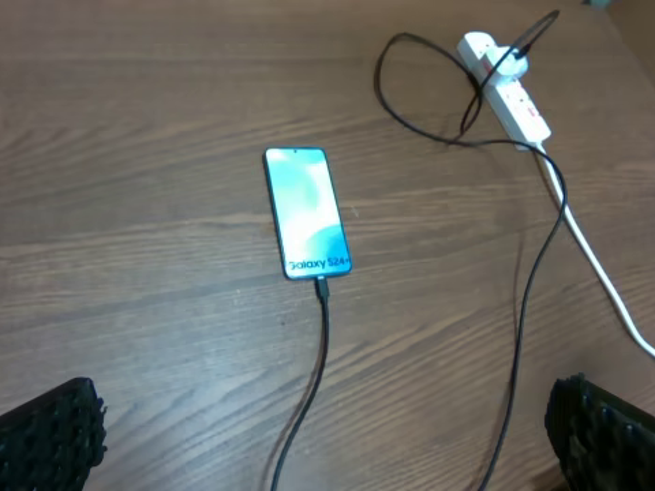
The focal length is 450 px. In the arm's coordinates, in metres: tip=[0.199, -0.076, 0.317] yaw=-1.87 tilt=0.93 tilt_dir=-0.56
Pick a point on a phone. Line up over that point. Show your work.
Phone: at (314, 251)
Spot straight below the gripper: (186, 434)
Offset right in the picture: about 0.110 m
Offset up in the picture: about 0.184 m
Picture right, in the arm's axes = (cos(yaw), sin(yaw)) = (cos(-1.87), sin(-1.87)) = (-0.295, -0.956)
Picture up, in the arm's axes = (-sin(yaw), cos(yaw)) = (0.956, -0.295)
Move = offset right * picture right + offset up * picture up = 0.110 * (-0.295, -0.956) + 0.184 * (0.956, -0.295) = (0.143, -0.159) m
Target = tip + move = (0.199, -0.076) + (0.143, -0.159) = (0.342, -0.235) m
Distance to move = sqrt(0.143^2 + (-0.159)^2) = 0.214 m
Already lined up (within 0.02 m)? 0.214 >= 0.02, so no
